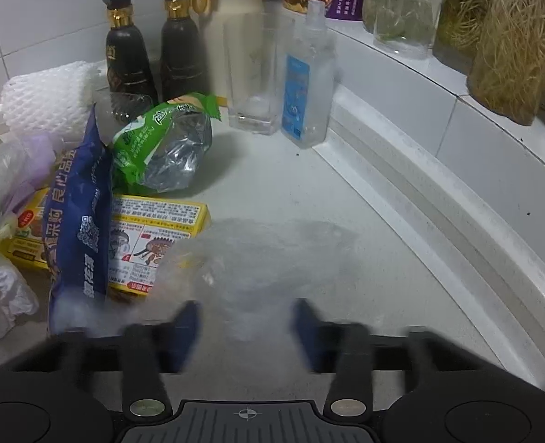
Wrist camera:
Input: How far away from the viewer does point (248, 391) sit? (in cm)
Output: That's 16.6 cm.
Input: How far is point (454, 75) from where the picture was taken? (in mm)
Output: About 229 mm from the camera.
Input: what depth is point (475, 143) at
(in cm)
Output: The depth is 19.8 cm.
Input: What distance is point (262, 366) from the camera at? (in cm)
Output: Maybe 17.9 cm.
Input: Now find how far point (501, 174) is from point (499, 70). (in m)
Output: Estimated: 0.070 m.
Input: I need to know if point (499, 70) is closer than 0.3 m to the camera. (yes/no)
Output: Yes.
